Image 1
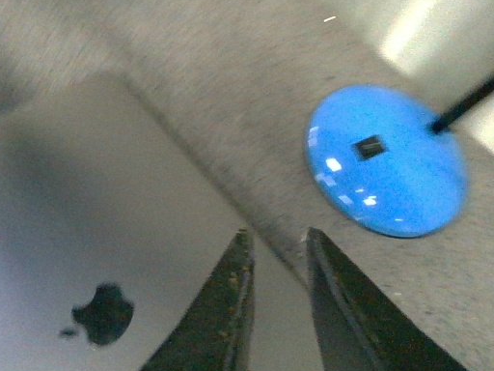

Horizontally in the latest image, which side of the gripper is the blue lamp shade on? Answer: right
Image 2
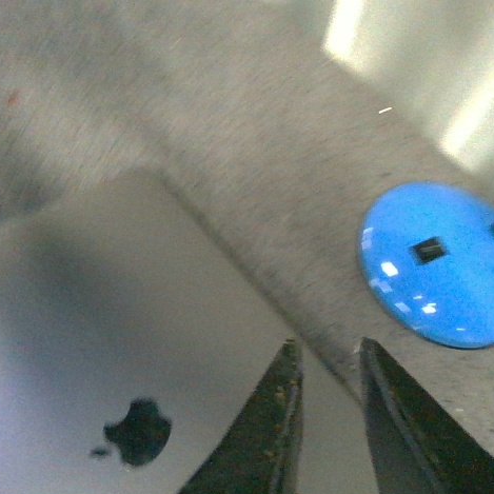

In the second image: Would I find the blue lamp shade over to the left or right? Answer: right
